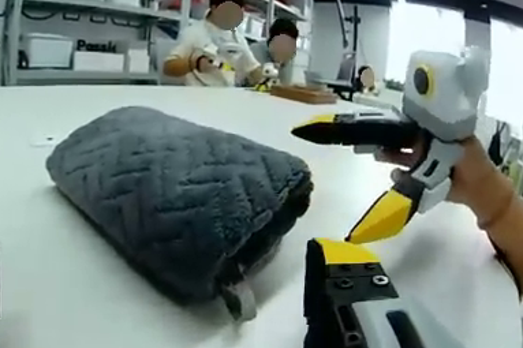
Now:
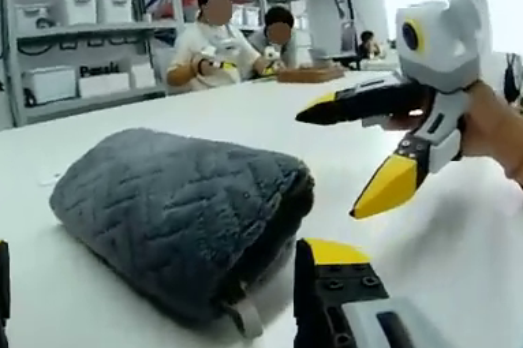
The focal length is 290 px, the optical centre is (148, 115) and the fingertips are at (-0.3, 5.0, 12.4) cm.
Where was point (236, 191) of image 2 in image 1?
[250, 179]
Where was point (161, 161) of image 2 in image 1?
[175, 141]
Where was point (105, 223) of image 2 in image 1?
[112, 190]
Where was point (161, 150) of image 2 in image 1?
[173, 131]
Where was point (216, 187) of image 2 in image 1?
[230, 173]
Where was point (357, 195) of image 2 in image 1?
[355, 223]
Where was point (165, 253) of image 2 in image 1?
[178, 226]
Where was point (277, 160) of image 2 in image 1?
[288, 158]
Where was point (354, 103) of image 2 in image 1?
[351, 128]
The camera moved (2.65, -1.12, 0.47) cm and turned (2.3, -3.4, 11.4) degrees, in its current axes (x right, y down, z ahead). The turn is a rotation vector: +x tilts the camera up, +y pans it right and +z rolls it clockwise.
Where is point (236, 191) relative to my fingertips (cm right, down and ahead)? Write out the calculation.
Same point in image 1: (250, 179)
Lens distortion: small
Without the rotation = (250, 179) rotated by (-2.3, 3.4, -11.4) degrees = (283, 169)
Parallax in x = 283 − 236 = 47 px
Pixels from centre = 283 − 148 = 135 px
Depth = (focal length × move right − pixels from centre × move ahead) ÷ parallax = (290 × 2.65 − 135 × 0.47) ÷ 47 = (768.5 − 63.45) ÷ 47 = 705.05 ÷ 47 = 15.0 cm
Right of the camera ≈ 4.8 cm
Down from the camera ≈ 4.2 cm
Offset = (right, down, depth) − fingertips = (4.8, 4.2, 15.0) − (-0.3, 5.0, 12.4) = (5.1, -0.8, 2.6) cm
Between the fingers? no
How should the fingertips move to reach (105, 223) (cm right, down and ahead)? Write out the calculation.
Same point in image 1: (112, 190)
Lens distortion: small
Without the rotation = (112, 190) rotated by (-2.3, 3.4, -11.4) degrees = (146, 206)
Parallax in x = 146 − 105 = 41 px
Pixels from centre = 146 − 148 = -2 px
Depth = (focal length × move right − pixels from centre × move ahead) ÷ parallax = (290 × 2.65 − (-2) × 0.47) ÷ 41 = (768.5 − (-0.94)) ÷ 41 = 769.44 ÷ 41 = 18.8 cm
Right of the camera ≈ -3.0 cm
Down from the camera ≈ 7.4 cm
Offset = (right, down, depth) − fingertips = (-3.0, 7.4, 18.8) − (-0.3, 5.0, 12.4) = (-2.7, 2.4, 6.4) cm
Between the fingers? no
